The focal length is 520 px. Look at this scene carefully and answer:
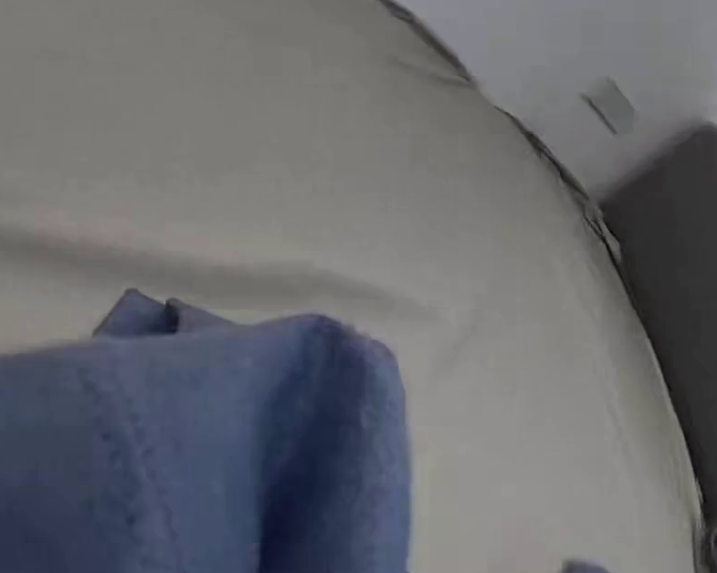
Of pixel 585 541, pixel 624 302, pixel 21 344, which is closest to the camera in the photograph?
pixel 21 344

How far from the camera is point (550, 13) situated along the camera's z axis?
1243mm

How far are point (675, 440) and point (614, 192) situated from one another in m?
0.76

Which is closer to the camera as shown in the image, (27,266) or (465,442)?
(27,266)

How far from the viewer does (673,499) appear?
2.470ft

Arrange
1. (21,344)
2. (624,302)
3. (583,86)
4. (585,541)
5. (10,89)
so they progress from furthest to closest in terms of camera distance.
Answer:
(583,86) > (624,302) > (585,541) > (10,89) > (21,344)

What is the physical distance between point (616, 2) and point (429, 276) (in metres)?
1.24

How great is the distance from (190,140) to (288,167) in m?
0.09

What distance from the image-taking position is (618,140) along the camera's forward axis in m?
1.47

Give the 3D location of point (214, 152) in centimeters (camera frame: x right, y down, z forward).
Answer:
(-10.4, -10.0, 36.5)

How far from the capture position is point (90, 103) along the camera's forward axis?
0.993ft

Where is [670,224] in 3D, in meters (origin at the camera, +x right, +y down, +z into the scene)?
(0.817, -0.163, 1.212)

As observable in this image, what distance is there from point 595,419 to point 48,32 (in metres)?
0.72

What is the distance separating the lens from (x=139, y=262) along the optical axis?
0.870ft

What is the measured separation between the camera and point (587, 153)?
5.114 feet

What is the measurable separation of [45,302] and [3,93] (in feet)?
0.50

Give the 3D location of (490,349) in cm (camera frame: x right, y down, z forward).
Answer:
(13.1, 6.1, 50.7)

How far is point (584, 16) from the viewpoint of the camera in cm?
124.6

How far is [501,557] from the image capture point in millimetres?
356

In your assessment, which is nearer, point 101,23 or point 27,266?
point 27,266

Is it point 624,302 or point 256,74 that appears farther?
point 624,302

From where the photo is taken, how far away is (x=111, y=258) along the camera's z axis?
25.4 centimetres

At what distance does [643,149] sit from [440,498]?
1.41 metres
